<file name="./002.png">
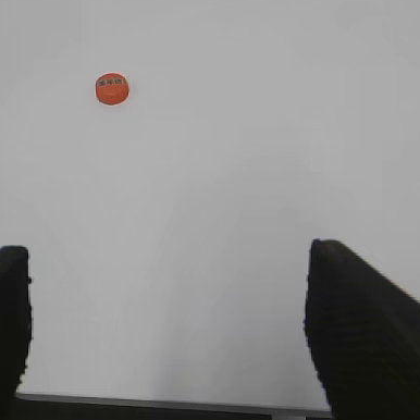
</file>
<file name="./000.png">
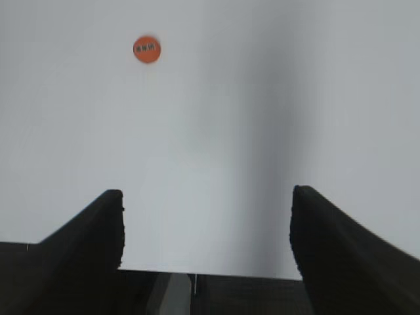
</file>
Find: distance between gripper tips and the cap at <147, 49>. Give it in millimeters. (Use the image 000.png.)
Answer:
The straight-line distance between the gripper tips and the cap at <147, 49> is 308mm.
